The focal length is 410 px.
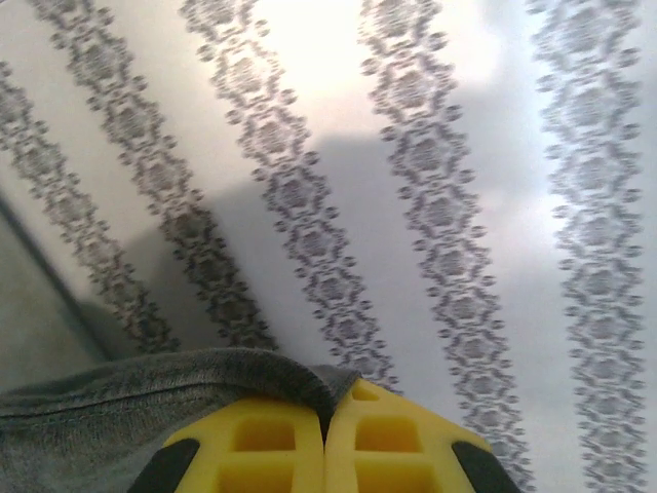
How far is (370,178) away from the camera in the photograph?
392 mm

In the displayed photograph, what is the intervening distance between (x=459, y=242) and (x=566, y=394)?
246mm

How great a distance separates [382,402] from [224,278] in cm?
42.3

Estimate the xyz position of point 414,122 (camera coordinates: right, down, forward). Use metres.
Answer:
(0.083, -0.113, 0.360)

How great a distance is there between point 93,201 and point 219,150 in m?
0.17

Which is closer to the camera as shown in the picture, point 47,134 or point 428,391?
point 47,134

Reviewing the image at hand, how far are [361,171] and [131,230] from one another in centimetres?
27.6

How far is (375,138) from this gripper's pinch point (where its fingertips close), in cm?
31.4

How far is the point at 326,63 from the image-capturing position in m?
0.35

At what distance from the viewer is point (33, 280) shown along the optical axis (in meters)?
0.48

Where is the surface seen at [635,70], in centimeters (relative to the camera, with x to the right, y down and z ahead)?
(24.7, -14.1, 31.4)

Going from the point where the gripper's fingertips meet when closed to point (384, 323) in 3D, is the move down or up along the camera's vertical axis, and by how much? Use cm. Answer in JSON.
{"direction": "down", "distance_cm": 5.1}

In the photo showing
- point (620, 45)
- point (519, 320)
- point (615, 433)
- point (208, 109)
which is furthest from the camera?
point (615, 433)

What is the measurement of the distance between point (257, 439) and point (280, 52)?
0.35 metres

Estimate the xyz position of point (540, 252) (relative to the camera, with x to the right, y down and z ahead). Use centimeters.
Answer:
(21.7, 0.2, 39.8)

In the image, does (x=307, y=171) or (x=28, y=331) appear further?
(x=28, y=331)

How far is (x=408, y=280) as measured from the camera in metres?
0.44

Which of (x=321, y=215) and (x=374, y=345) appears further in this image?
(x=374, y=345)

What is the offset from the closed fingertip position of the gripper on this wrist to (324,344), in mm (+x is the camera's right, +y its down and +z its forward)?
(3, 84, 410)

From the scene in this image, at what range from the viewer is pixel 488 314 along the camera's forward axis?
0.44 m

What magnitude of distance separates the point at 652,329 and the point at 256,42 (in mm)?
487

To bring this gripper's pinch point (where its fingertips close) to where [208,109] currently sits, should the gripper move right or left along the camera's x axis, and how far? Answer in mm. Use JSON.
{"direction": "left", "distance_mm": 109}

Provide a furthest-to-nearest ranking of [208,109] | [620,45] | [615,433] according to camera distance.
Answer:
1. [615,433]
2. [208,109]
3. [620,45]

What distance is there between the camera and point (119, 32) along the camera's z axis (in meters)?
0.36

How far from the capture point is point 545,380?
47.2cm

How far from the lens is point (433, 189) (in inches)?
15.22

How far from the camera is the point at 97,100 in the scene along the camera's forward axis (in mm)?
398
